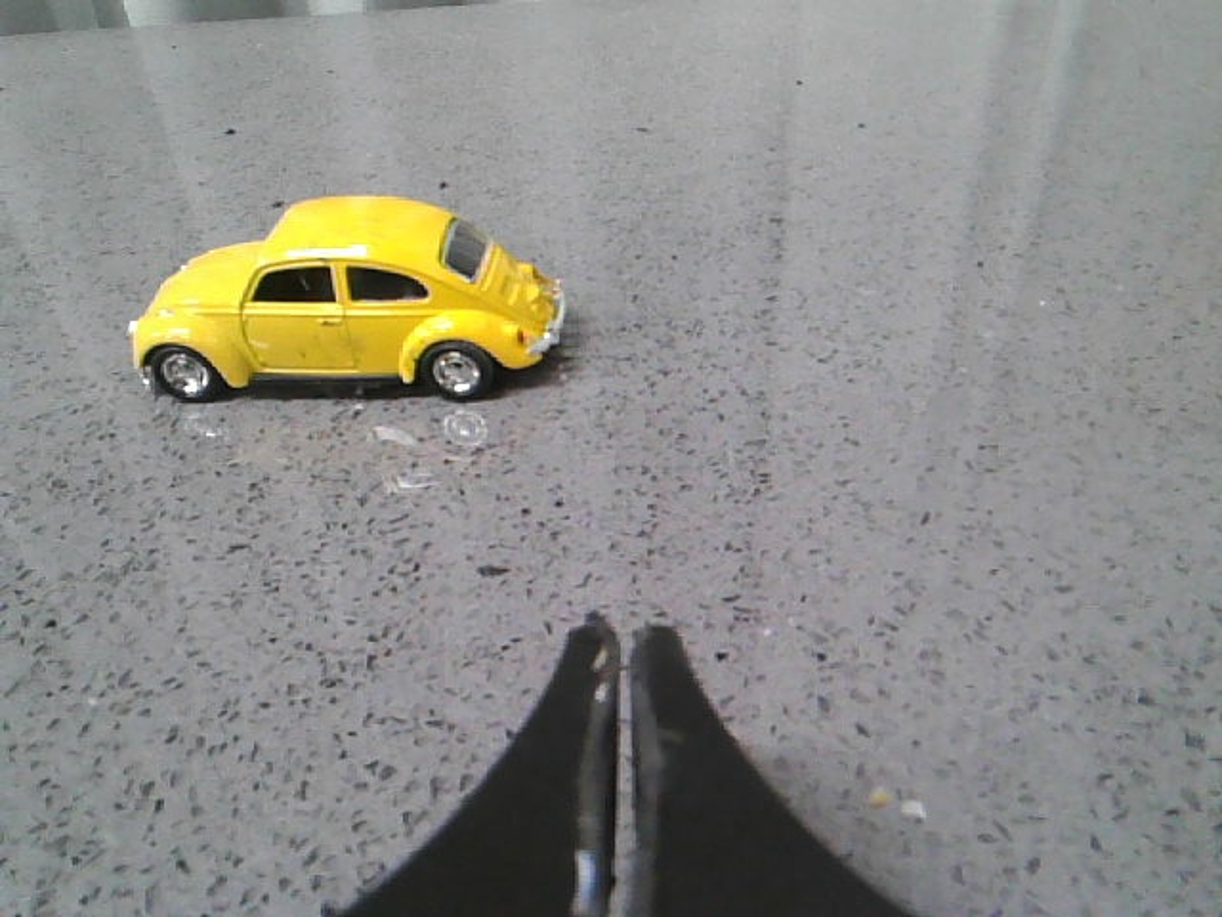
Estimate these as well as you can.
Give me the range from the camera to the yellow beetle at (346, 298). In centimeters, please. 22.8 cm
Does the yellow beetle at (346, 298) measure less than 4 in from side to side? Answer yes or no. yes
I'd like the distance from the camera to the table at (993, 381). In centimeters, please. 23.5 cm
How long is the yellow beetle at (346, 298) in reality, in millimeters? 105 mm
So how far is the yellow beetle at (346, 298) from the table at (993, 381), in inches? 6.4 in
